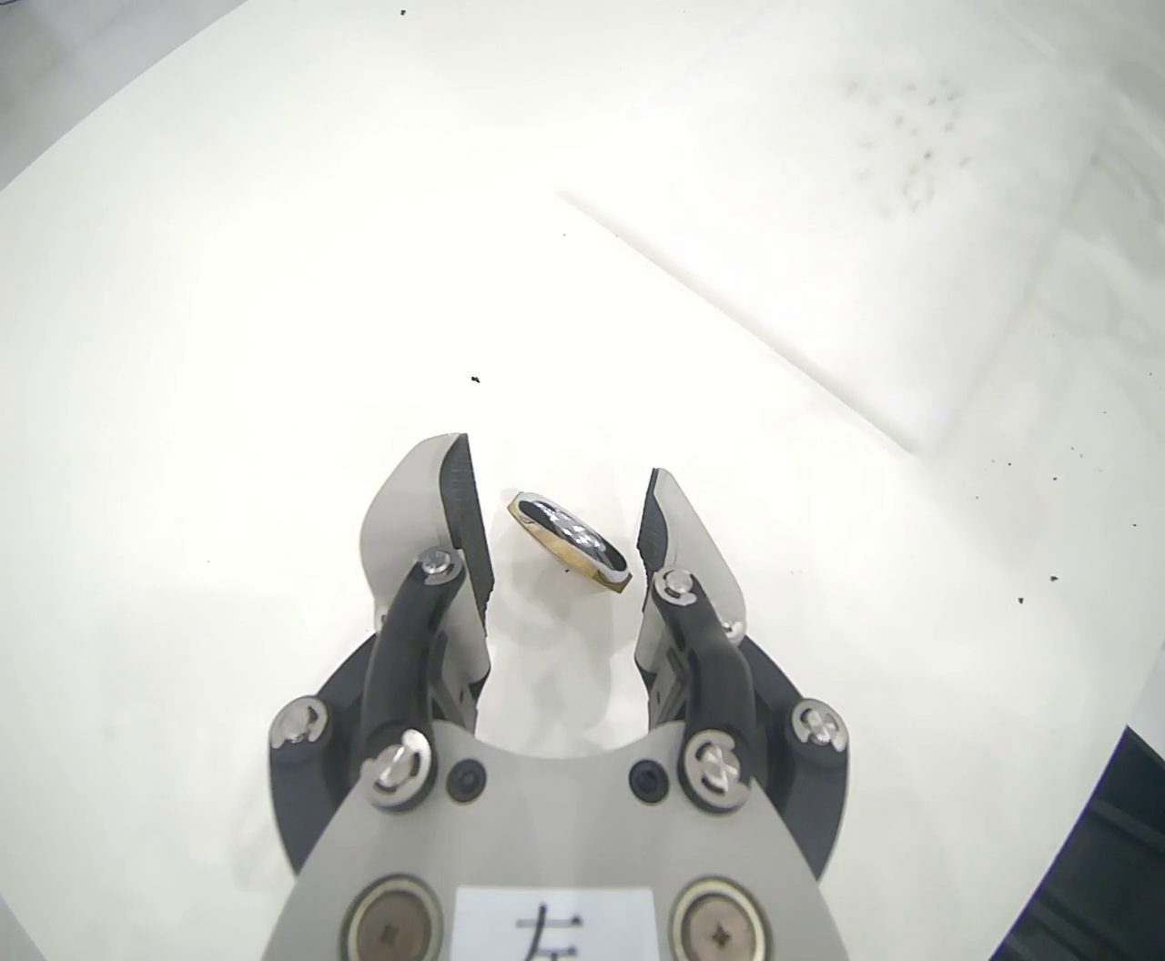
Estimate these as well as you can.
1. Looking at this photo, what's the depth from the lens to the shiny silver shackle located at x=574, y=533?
That's 137 millimetres.
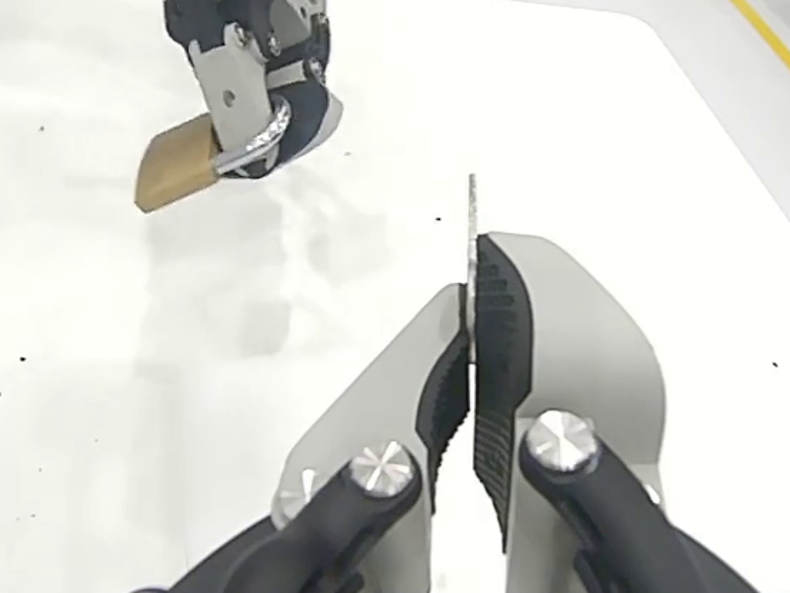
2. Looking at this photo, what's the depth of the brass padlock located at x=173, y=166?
That's 263 millimetres.
